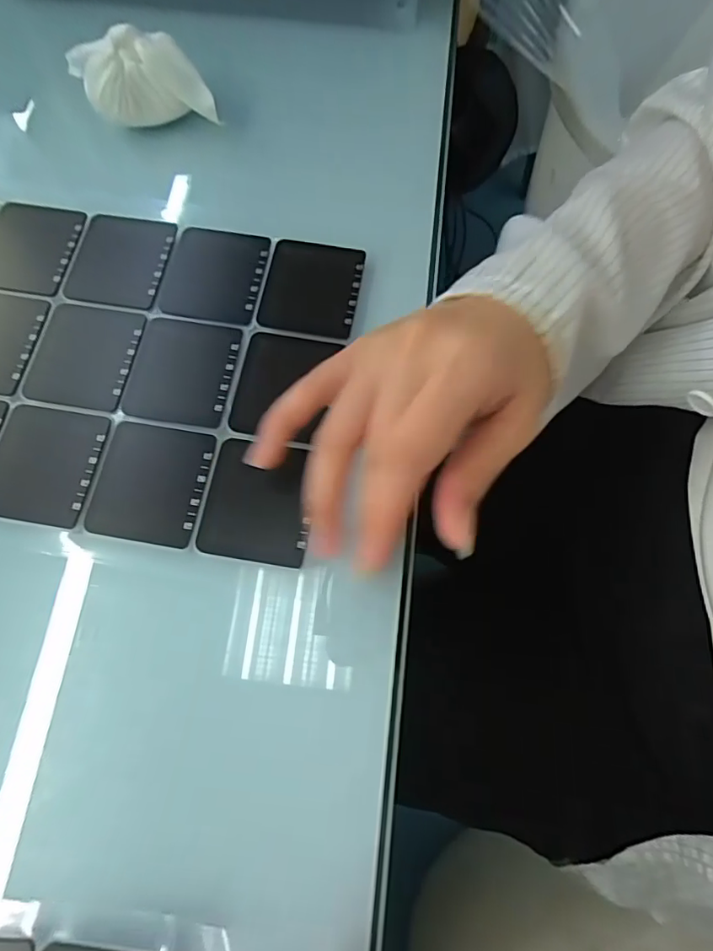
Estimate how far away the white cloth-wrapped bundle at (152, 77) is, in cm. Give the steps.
Opposite edges: (66, 54), (219, 123)
Actual span ~ 9.6 cm
Apparent span = sqrt((219 - 66)**2 + (123 - 54)**2) = 168 px
Focal length ~ 510 px
Depth = focal length * actual span / apparent span = 510 * 9.6 / 168 = 29.1 cm
